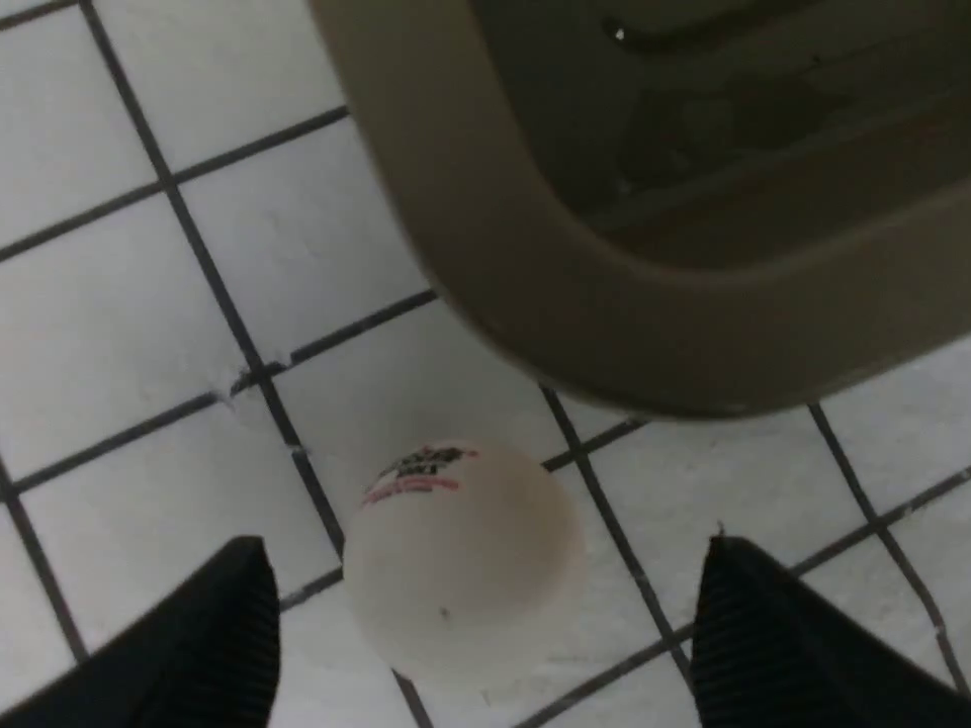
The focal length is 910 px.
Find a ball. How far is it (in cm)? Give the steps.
Pixel: (463, 537)
Endpoints: (453, 687), (475, 443)
Apparent size = sqrt((475 - 453)^2 + (687 - 443)^2) = 245 px
True size ≈ 3.8 cm
Depth = focal length * true size / apparent size = 910 * 3.8 / 245 = 14.1 cm
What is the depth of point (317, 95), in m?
0.179
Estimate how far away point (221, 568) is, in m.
0.102
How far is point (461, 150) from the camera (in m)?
0.090
